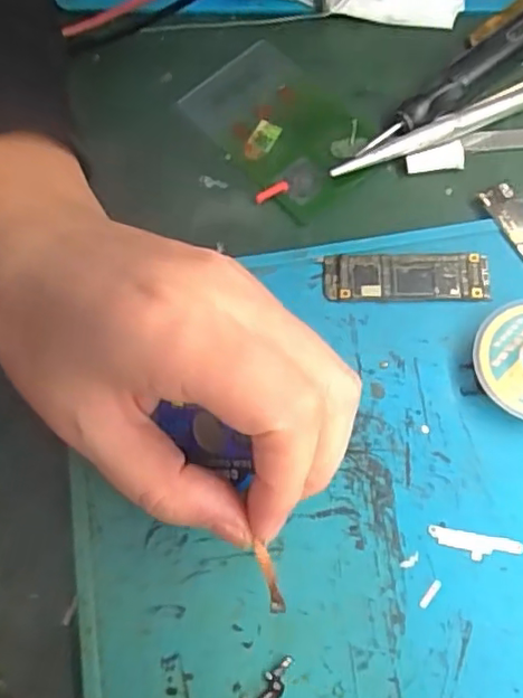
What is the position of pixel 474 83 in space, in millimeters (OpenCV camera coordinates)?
(91, -113, 278)

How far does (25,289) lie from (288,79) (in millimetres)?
170

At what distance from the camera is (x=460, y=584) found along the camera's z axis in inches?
8.59

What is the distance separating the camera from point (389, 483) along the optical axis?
0.232 meters

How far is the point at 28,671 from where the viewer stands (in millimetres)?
221

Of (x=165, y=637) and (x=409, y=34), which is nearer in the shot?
(x=165, y=637)

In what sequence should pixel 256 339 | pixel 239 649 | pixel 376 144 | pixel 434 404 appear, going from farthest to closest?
pixel 376 144 → pixel 434 404 → pixel 239 649 → pixel 256 339

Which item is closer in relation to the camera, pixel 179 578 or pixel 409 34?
pixel 179 578

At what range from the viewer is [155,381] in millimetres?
174

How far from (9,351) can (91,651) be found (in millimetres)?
103

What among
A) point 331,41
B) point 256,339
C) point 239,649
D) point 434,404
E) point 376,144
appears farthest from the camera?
point 331,41

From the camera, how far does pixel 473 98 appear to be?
280 millimetres

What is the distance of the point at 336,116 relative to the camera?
29.0cm

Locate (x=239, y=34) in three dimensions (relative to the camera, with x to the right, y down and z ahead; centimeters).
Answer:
(-0.9, -14.5, 30.8)

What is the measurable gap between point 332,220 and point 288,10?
0.111m

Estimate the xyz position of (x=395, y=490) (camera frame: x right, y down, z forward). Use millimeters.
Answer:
(48, 51, 231)

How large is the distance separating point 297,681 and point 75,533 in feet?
0.299

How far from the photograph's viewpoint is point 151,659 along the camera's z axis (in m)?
0.218

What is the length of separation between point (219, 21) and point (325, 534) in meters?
0.235

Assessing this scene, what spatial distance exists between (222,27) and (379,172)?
4.11 inches

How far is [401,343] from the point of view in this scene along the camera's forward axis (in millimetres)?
250

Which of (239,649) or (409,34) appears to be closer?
(239,649)

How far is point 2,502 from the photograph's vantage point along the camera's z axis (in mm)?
239
